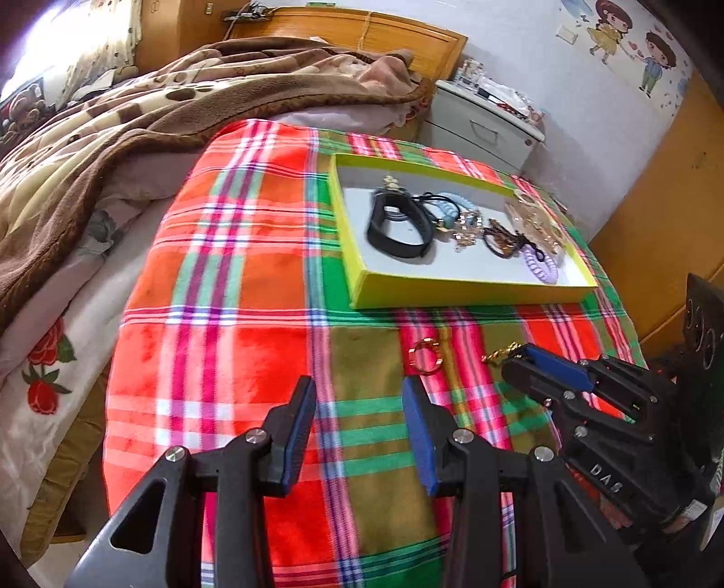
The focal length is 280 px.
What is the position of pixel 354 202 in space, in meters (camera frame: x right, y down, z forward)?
(-0.003, -0.096, 0.234)

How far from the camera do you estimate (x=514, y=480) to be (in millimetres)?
63

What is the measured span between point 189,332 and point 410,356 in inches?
5.05

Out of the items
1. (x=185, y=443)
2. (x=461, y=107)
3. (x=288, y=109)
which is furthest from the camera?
(x=461, y=107)

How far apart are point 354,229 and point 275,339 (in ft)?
0.370

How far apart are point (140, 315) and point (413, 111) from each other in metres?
1.016

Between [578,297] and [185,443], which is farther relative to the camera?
[578,297]

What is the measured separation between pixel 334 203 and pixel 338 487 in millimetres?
190

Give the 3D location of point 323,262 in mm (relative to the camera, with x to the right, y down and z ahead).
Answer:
(-23, -33, 186)

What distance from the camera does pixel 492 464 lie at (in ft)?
0.210

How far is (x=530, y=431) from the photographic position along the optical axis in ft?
0.493

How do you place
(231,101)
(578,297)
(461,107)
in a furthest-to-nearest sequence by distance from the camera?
(461,107) > (231,101) > (578,297)

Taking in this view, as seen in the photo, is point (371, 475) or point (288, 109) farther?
point (288, 109)

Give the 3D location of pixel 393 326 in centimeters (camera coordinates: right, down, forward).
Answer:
(2.2, 0.9, 16.7)

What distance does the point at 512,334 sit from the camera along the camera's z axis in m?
0.189

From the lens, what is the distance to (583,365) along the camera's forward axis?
13.8 cm

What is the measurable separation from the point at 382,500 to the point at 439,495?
63 millimetres

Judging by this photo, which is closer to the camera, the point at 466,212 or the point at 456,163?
the point at 466,212

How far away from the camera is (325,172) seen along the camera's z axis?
0.839 ft

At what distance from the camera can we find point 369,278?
5.86 inches

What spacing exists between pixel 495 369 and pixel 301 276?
145 mm

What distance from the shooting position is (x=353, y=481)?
117mm

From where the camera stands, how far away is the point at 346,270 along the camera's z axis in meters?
0.180
